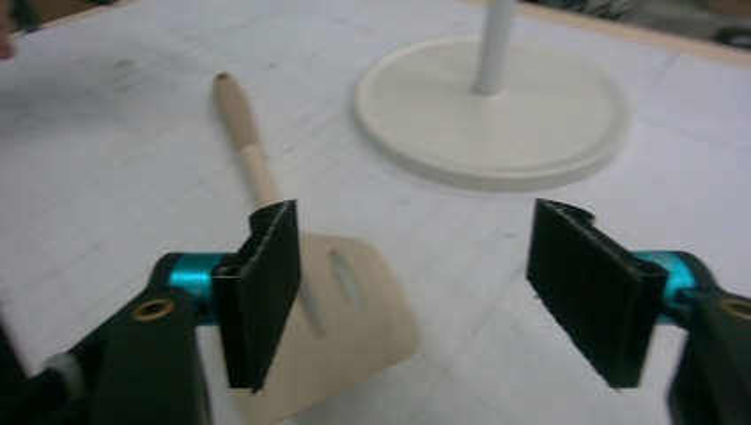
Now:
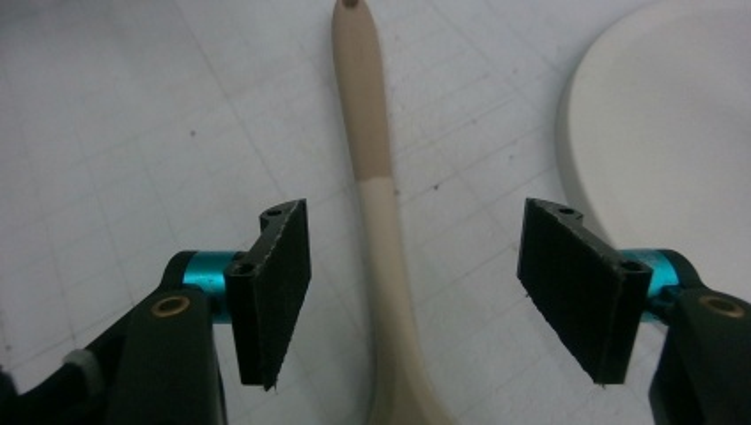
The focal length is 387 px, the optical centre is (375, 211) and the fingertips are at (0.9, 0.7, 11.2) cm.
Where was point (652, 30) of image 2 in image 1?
[392, 65]
